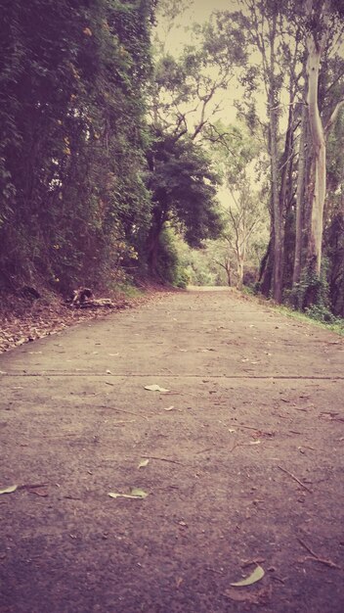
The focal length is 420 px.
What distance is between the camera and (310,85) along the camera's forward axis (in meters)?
13.7

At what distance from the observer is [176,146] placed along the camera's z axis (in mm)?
22594

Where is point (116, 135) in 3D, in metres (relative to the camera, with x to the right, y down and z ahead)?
(-1.40, -4.32, 10.62)

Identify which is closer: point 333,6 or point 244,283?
point 333,6

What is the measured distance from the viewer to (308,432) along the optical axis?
256 cm

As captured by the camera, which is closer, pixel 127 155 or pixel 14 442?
pixel 14 442

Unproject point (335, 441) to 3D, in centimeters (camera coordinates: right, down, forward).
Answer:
(95, 78, 243)

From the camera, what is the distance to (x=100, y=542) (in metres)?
1.51

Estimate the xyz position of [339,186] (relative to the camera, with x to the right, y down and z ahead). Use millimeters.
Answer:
(9301, -6644, 23281)

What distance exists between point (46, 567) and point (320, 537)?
989 mm

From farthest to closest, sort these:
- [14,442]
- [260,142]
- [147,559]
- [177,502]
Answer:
[260,142] > [14,442] > [177,502] > [147,559]

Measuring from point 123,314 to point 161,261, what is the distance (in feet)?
59.9

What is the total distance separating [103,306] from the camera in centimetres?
948

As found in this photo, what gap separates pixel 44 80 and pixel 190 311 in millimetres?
5616

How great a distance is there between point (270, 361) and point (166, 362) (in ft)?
3.64

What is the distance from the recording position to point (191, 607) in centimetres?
124

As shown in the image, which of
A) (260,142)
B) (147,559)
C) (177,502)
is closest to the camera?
(147,559)

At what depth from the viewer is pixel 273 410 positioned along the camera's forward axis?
9.60 feet

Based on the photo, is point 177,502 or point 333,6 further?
point 333,6

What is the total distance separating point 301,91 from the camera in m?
18.0

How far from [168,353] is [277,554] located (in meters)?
3.44

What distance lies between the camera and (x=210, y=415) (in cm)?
281

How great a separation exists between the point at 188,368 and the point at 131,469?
83.2 inches
